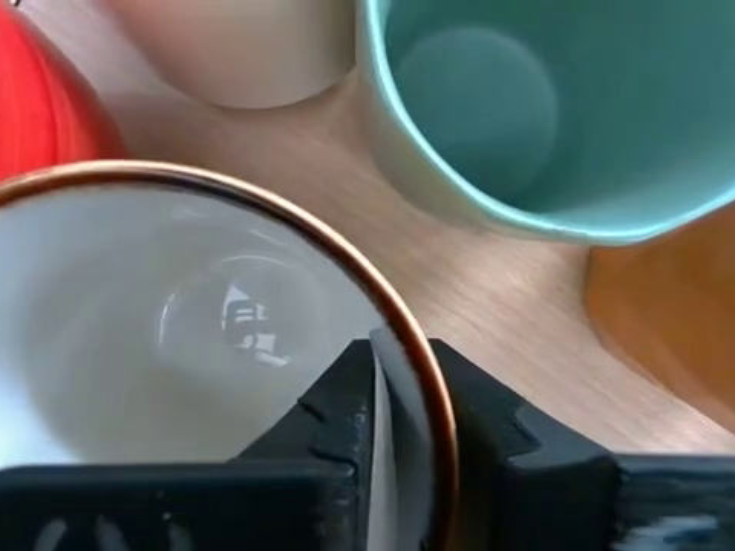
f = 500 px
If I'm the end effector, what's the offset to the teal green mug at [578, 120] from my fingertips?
6.4 cm right, then 4.7 cm up, then 7.7 cm forward.
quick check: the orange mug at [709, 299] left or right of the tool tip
Right.
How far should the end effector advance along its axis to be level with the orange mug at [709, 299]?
1.4 cm.
